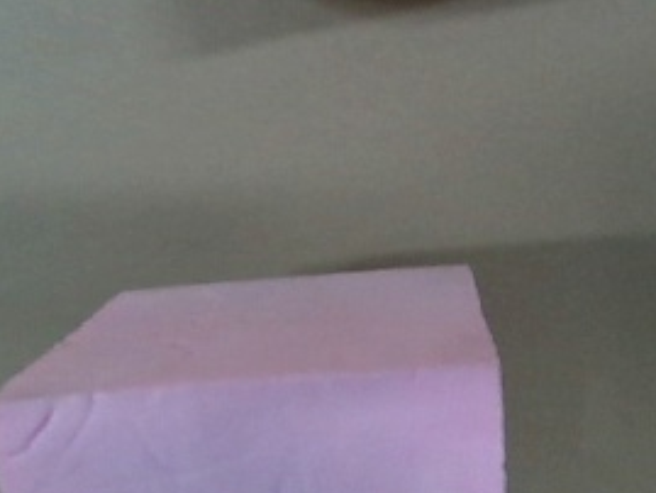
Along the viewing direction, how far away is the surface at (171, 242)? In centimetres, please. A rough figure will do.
22
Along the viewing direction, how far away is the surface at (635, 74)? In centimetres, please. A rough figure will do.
19
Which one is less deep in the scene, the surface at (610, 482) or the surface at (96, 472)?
surface at (96, 472)
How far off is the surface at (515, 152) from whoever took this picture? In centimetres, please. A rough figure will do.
20
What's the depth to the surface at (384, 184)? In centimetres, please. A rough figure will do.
20
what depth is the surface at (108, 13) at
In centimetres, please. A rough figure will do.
20
